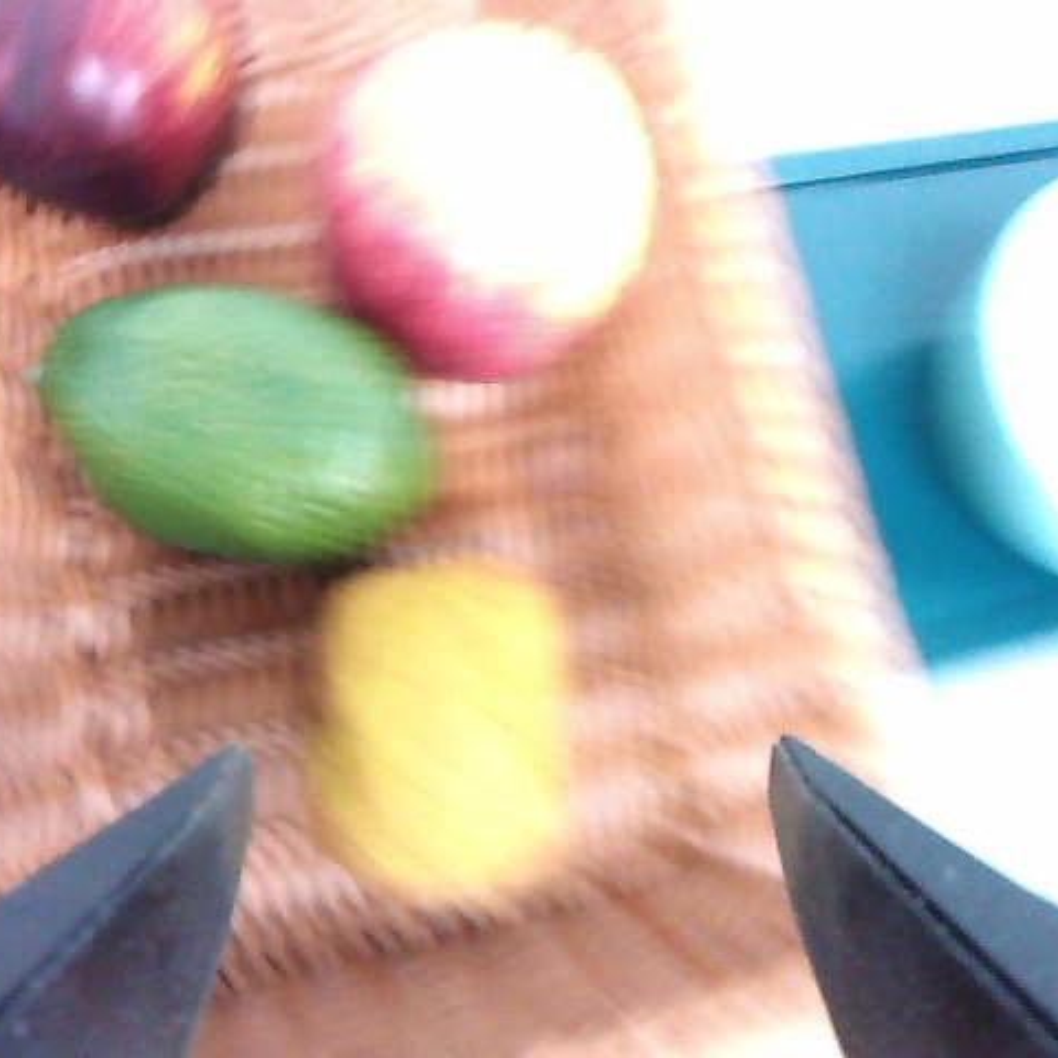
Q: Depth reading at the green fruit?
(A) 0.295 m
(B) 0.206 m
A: (B) 0.206 m
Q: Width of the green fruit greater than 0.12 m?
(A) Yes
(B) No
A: (B) No
